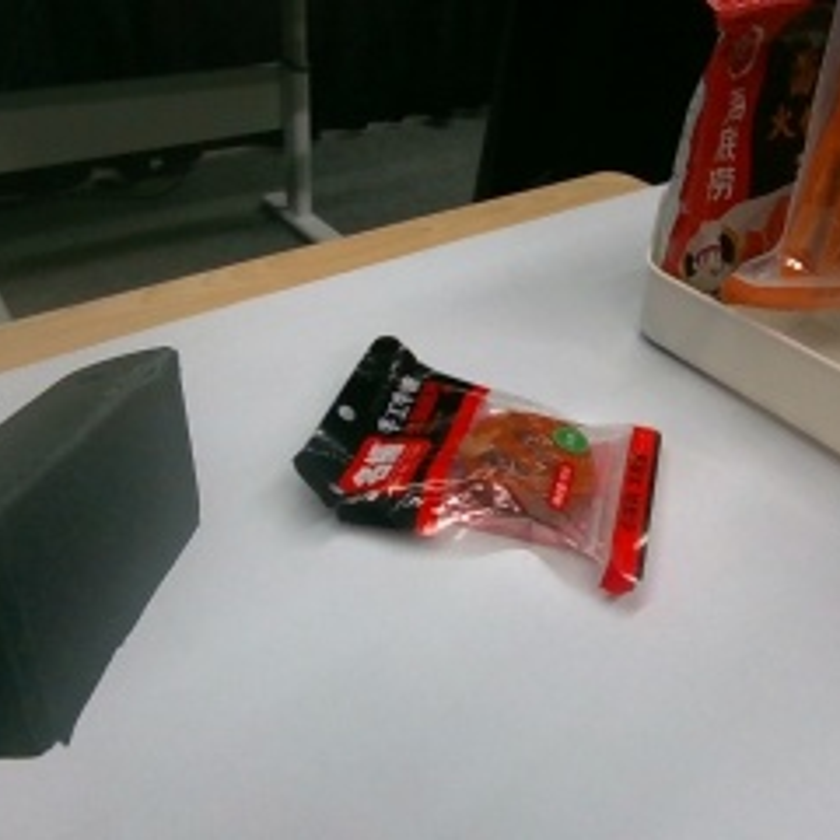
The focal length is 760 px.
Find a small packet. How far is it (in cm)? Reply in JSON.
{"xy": [435, 456], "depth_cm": 33.7}
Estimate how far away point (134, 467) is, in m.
0.078
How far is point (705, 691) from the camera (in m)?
0.280
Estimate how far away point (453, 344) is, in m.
0.440
